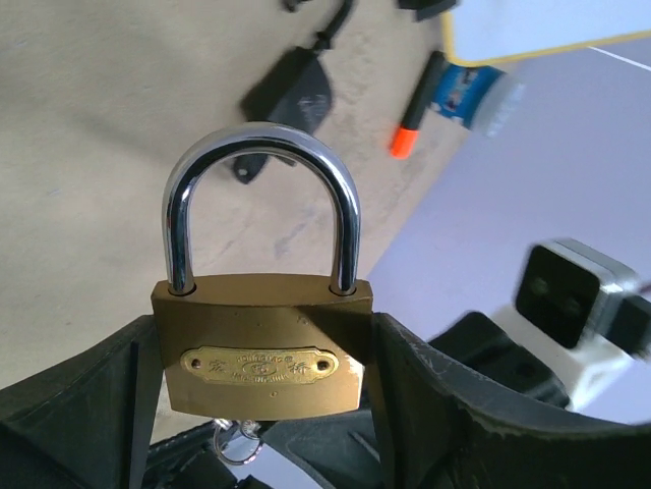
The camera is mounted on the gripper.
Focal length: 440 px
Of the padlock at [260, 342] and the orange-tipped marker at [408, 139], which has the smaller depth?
the padlock
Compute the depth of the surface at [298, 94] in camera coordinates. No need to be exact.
240 mm
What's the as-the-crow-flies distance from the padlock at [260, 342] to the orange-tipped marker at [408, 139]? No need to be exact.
371 mm
